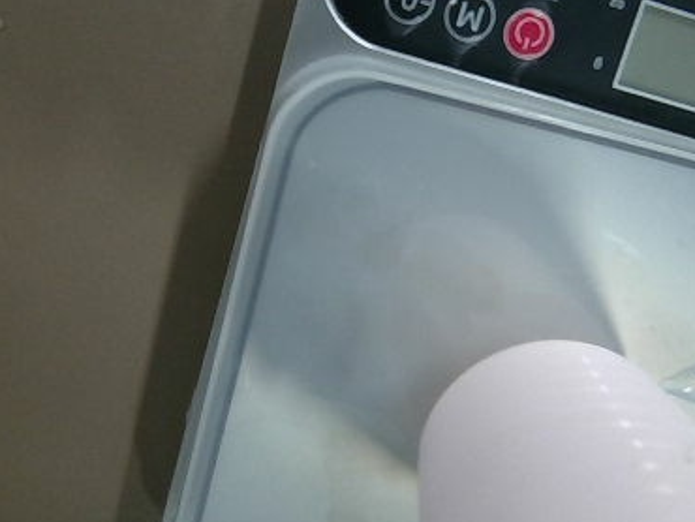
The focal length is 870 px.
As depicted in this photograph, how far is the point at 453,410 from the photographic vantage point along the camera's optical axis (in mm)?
186

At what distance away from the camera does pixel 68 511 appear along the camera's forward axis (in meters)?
0.255

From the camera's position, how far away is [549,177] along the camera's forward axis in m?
0.196

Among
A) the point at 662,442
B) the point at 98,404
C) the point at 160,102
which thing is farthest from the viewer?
the point at 98,404

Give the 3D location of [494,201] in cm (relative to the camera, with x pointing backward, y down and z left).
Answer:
(-19.7, -1.3, -3.4)

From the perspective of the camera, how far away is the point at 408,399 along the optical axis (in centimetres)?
21.2

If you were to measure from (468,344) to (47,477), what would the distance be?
0.127 m

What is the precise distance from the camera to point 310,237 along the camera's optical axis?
0.648 ft

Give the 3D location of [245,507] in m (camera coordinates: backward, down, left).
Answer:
(-0.221, 0.060, 0.025)

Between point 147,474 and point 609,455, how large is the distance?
0.479 feet

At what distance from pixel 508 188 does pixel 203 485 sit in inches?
4.03

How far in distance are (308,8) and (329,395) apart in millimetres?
91

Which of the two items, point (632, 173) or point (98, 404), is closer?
point (632, 173)

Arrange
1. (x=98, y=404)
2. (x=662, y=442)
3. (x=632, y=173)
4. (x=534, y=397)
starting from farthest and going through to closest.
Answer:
(x=98, y=404) > (x=632, y=173) > (x=534, y=397) > (x=662, y=442)

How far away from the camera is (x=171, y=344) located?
0.241 metres

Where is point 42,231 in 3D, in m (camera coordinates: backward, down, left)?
(-0.229, -0.008, 0.079)

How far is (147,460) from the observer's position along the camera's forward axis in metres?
0.251

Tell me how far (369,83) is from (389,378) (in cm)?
7.0

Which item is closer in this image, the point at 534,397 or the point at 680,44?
the point at 534,397

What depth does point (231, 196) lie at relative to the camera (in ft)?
0.751

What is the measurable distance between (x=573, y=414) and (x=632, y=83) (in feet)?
0.276

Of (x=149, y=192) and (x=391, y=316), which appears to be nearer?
(x=391, y=316)

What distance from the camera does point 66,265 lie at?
0.232 m
